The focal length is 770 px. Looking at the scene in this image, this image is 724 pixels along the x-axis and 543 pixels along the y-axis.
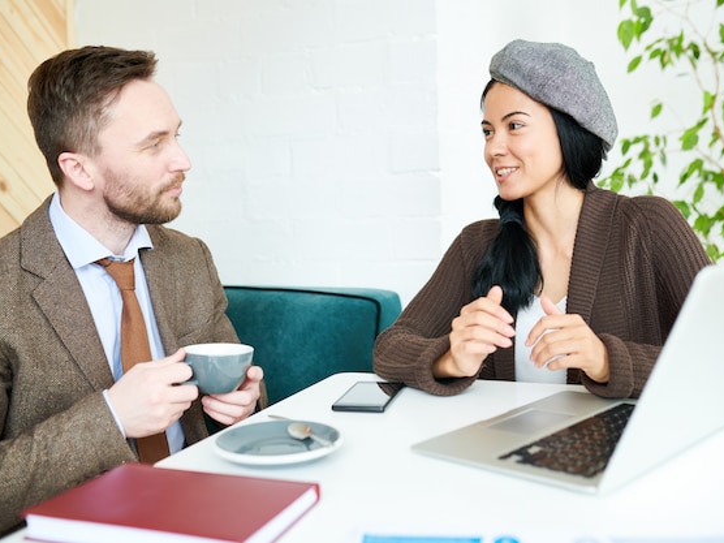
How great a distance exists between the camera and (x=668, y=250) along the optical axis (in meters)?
1.43

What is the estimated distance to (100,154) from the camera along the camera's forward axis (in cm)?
150

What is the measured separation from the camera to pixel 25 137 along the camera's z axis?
2306mm

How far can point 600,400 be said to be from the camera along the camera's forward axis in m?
1.12

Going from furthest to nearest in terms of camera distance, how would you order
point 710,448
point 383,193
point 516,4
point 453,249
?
point 516,4, point 383,193, point 453,249, point 710,448

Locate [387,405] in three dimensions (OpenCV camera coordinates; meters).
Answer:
(0.04, 0.20, 1.14)

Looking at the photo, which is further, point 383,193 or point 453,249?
point 383,193

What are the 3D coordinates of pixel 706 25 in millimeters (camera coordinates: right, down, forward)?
(1205, -861, 2677)

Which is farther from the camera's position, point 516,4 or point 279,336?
point 516,4

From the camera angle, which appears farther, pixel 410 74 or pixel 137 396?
pixel 410 74

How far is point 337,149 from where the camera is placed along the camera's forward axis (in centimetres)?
210

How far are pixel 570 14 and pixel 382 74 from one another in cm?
124

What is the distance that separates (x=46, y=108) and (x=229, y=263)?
865 mm

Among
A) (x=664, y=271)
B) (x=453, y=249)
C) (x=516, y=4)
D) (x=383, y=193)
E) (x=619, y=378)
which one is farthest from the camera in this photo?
(x=516, y=4)

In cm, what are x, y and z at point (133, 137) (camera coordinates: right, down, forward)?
(-44, -26, 151)

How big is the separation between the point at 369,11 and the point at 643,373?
1.28 m

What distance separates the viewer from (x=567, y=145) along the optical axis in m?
1.55

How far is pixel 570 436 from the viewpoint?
929 millimetres

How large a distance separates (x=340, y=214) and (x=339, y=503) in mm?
1392

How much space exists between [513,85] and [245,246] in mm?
1013

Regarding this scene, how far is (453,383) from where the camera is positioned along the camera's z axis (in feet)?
4.00

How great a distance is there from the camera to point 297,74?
2.13 meters

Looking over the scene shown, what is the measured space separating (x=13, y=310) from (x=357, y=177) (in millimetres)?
1028
